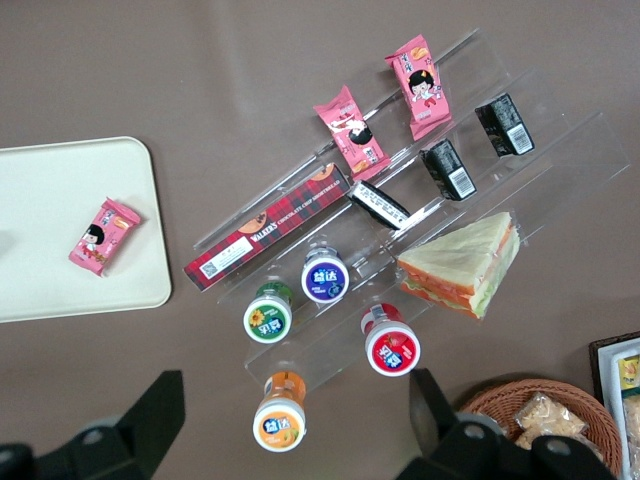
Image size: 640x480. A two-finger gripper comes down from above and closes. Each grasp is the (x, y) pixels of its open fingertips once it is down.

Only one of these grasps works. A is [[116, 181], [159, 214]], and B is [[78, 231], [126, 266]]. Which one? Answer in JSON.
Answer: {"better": "B", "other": "misses"}

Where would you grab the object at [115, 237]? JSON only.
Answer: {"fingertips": [[89, 221], [132, 251]]}

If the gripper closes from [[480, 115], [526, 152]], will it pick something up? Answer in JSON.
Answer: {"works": false, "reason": "too_narrow"}

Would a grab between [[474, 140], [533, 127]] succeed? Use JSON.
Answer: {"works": true}

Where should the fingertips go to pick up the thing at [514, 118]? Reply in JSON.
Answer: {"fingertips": [[478, 145], [527, 121]]}

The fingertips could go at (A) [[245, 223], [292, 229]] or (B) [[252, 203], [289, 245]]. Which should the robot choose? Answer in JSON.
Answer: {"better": "B", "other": "too_narrow"}

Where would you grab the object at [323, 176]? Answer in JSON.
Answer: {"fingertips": [[255, 207], [282, 245]]}

